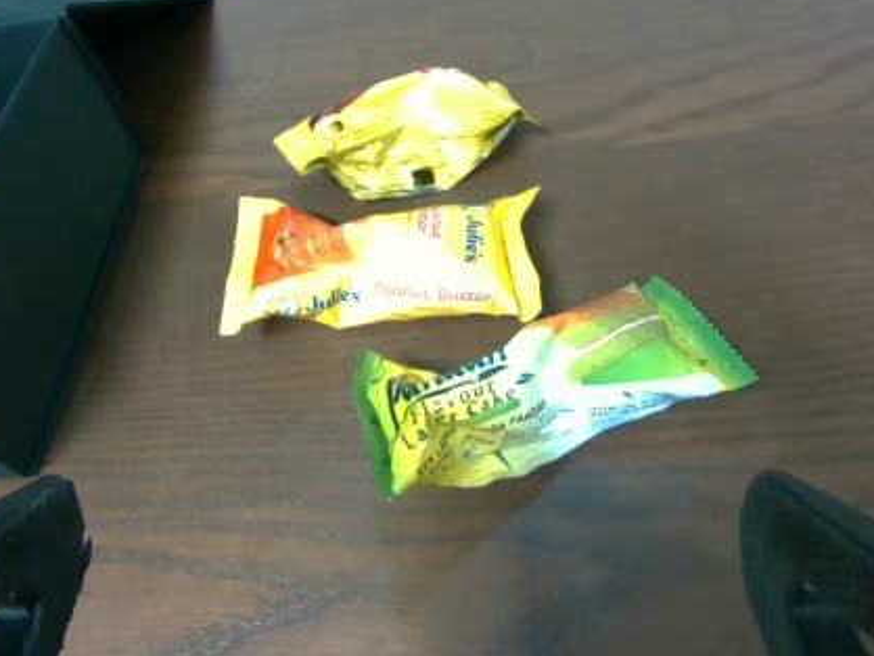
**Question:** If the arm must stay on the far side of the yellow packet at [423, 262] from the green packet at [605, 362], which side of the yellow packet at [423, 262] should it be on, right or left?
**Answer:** Left

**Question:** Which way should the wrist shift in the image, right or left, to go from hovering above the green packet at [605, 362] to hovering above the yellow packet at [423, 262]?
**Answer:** Left

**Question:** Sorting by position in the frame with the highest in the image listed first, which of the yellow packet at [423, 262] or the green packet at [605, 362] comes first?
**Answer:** The yellow packet

